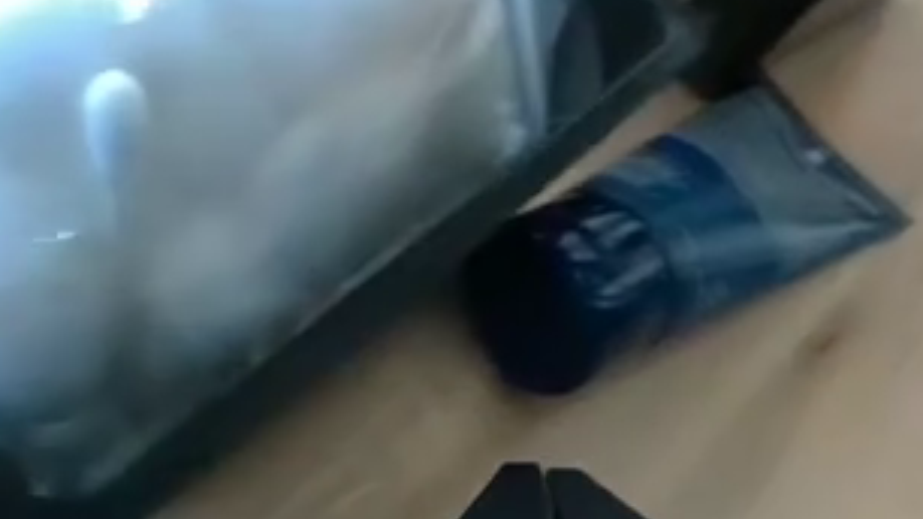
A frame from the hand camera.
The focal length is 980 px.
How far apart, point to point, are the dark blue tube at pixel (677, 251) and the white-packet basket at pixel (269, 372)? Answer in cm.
About 8.0 cm
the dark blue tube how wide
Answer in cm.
About 3.2 cm
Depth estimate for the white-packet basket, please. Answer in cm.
About 10.2 cm
